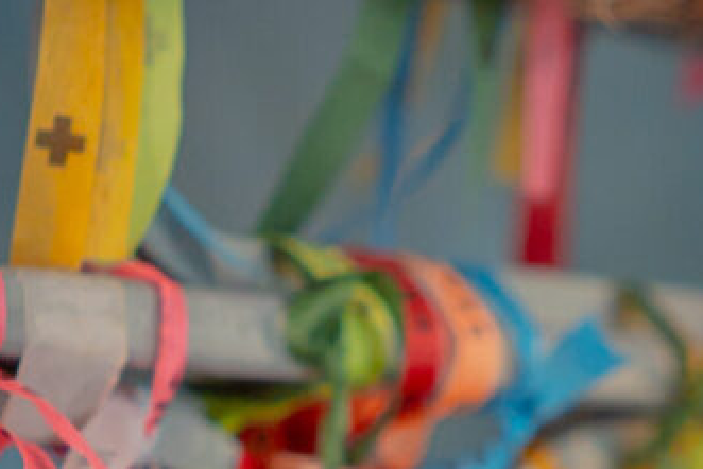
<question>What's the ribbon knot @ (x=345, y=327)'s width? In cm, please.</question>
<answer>1.8 cm.</answer>
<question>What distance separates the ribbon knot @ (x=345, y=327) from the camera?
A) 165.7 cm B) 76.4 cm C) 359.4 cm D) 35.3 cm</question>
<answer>D</answer>
